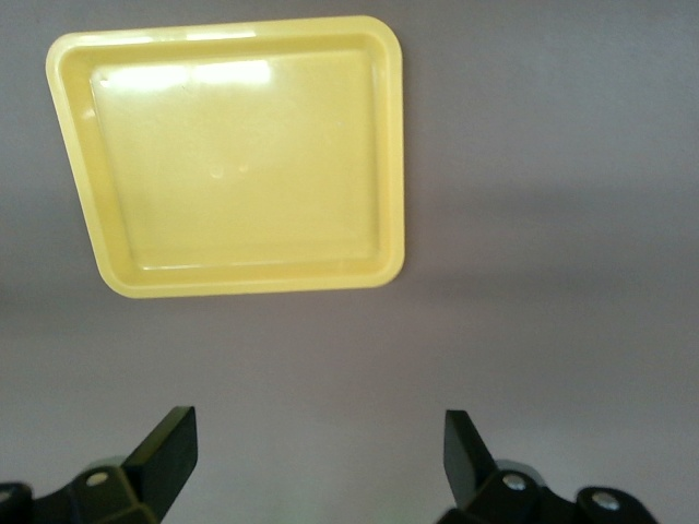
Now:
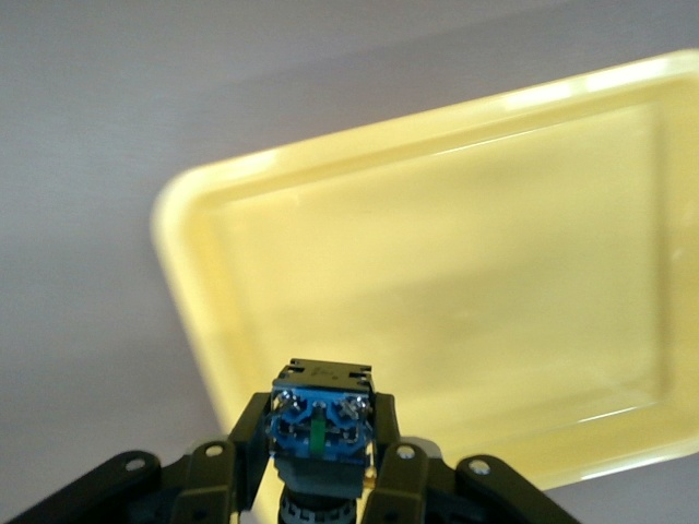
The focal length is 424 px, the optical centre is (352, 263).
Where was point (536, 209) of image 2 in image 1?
[294, 105]
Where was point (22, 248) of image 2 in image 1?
out of view
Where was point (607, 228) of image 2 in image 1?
[340, 127]
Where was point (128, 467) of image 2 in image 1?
on the gripper
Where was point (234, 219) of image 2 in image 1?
[105, 78]
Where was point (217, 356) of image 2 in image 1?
[82, 158]
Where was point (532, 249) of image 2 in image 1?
[291, 132]
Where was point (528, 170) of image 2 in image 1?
[289, 79]
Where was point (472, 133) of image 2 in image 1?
[249, 47]
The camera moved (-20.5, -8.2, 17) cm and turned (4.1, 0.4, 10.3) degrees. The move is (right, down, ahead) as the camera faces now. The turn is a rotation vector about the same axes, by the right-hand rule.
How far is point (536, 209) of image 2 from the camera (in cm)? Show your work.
Match in image 1: (294, 105)
Lens distortion: small
Corrected for the turn = (294, 105) rotated by (-4.1, -0.4, -10.3) degrees = (268, 151)
Parallax in x = 268 - 536 = -268 px
Pixels from centre = 268 - 352 = -84 px
Depth = (focal length × move right - pixels from centre × move ahead) / parallax = (424 × (-20.5) - (-84) × 17) / (-268) = (-8692 - (-1428)) / (-268) = -7264 / (-268) = 27.1 cm
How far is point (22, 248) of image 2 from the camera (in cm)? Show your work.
Match in image 1: out of view, so can't triangulate
Depth by eye ≈ 25.7 cm
